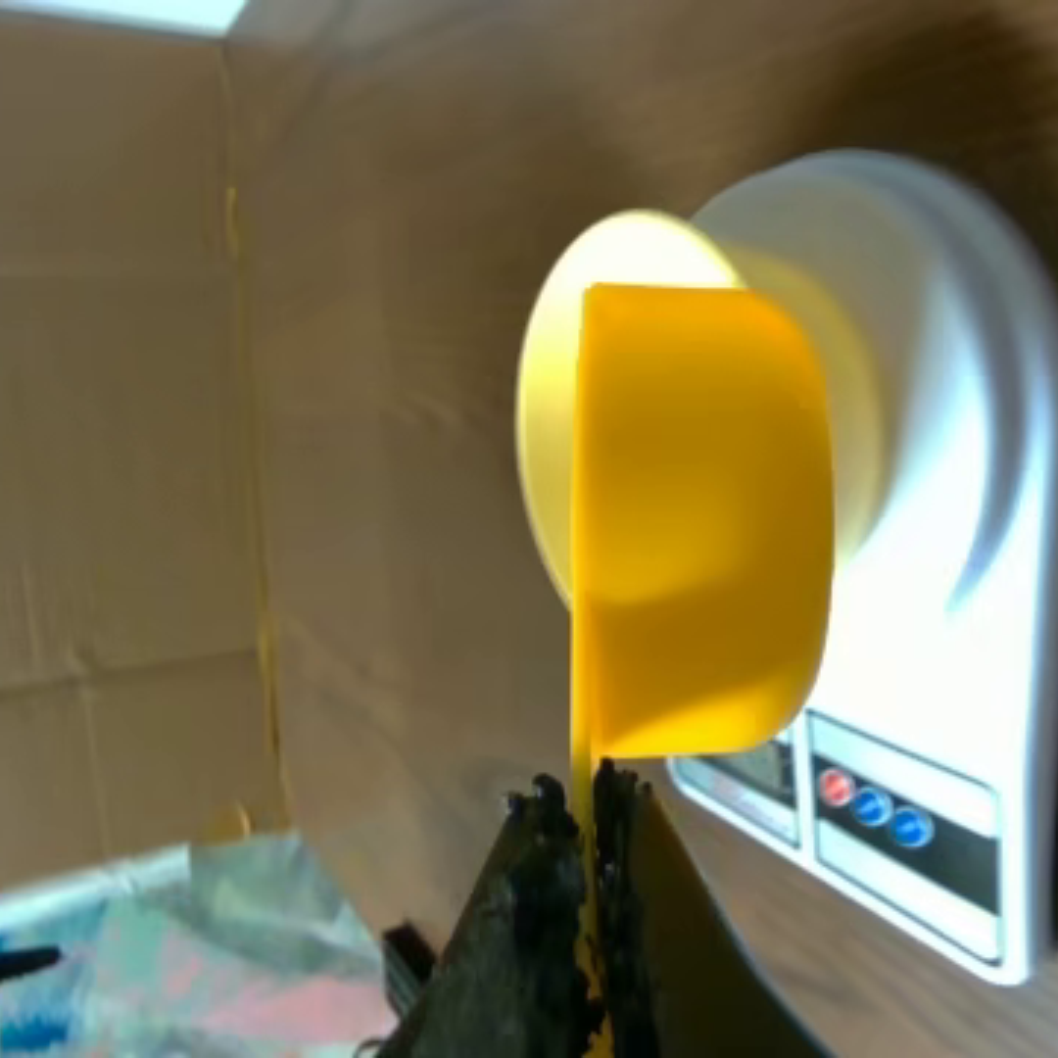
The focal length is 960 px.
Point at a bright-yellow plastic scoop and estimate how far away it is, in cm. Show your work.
Location: (700, 518)
Opposite edges: (702, 289), (702, 750)
Size in pixels = 750 - 289 = 461 px
Physical size: about 5.5 cm
Depth = focal length * physical size / size in pixels = 960 * 5.5 / 461 = 11.5 cm
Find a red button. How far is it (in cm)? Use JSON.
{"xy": [839, 789], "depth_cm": 29.1}
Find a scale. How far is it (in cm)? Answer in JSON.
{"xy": [897, 794], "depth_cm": 26.9}
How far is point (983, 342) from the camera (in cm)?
21.4
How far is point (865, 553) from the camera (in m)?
0.25
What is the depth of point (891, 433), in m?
0.23
